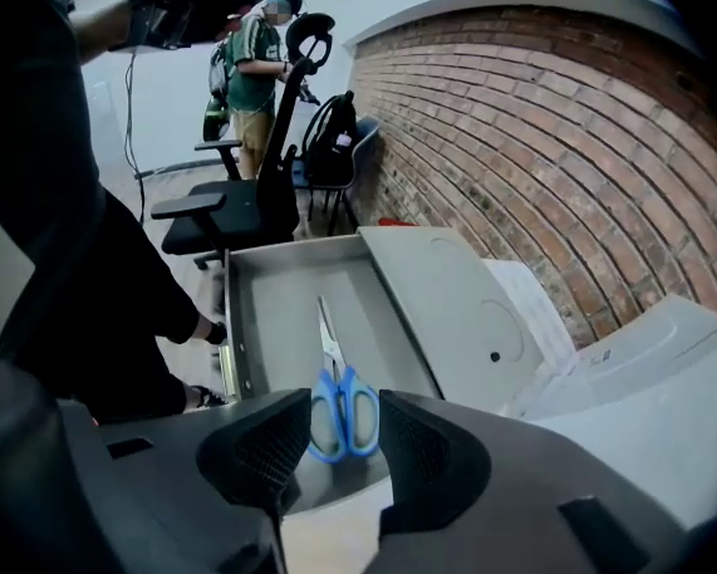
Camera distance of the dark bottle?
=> There isn't a dark bottle in this view.
